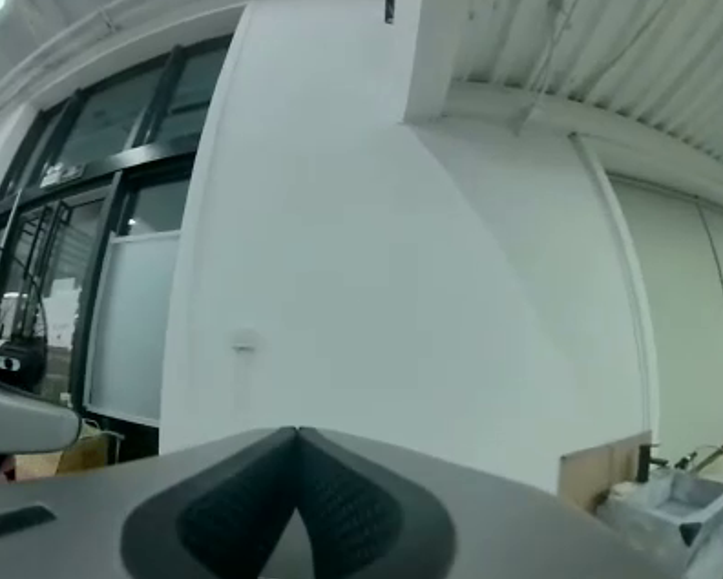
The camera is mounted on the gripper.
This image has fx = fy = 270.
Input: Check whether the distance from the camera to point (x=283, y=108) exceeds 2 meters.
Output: No.
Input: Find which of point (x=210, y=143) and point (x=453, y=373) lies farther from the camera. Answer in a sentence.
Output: From the camera's viewpoint, the farther of point (x=210, y=143) and point (x=453, y=373) is point (x=210, y=143).
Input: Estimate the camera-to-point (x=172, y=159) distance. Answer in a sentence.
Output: Point (x=172, y=159) sits 1.59 meters from the camera.
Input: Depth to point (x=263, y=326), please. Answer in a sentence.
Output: From the viewpoint of this photo, point (x=263, y=326) is 1.05 meters away.
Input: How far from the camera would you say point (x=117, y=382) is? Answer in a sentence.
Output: Point (x=117, y=382) appears at a camera distance of 1.22 meters.
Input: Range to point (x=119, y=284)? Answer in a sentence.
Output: The distance between the lens and point (x=119, y=284) is 1.39 meters.
